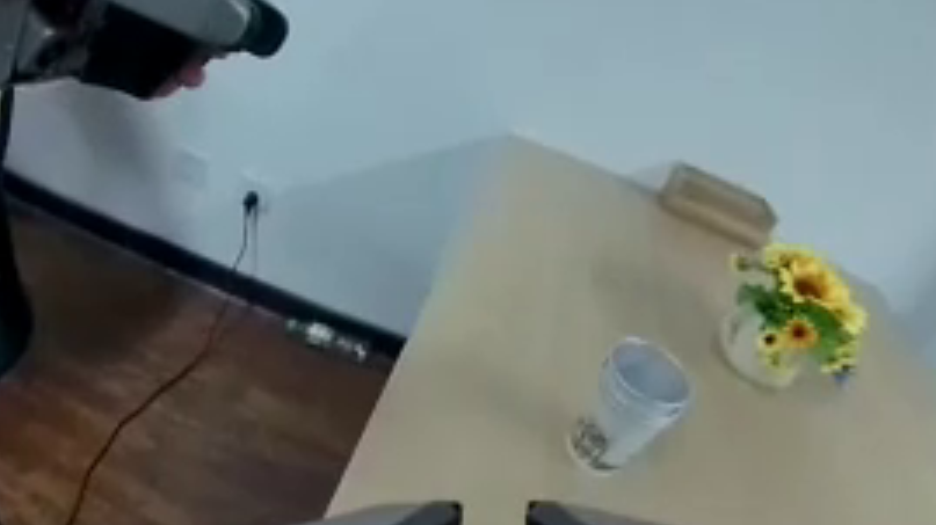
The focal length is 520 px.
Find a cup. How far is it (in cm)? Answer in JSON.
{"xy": [635, 401], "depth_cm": 37.8}
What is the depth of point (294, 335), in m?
1.44
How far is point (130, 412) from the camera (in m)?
1.07
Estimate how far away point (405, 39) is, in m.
1.06
